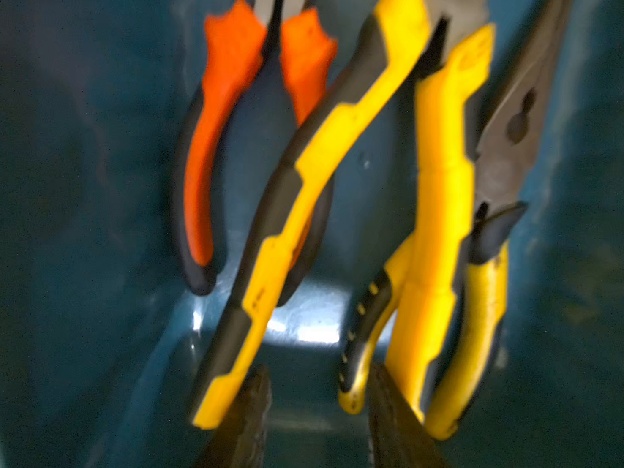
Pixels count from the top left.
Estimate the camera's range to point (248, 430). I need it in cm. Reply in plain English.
About 6.7 centimetres from the camera.
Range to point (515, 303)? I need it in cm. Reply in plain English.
Somewhere near 12.3 centimetres.
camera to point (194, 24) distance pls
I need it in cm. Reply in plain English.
Roughly 8.9 centimetres from the viewpoint.
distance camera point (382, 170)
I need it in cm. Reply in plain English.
Its depth is about 10.3 centimetres.
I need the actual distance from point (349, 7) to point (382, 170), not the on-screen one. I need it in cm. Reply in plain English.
That's roughly 5.1 centimetres.
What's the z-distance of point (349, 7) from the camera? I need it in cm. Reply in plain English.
It's roughly 8.8 centimetres from the lens.
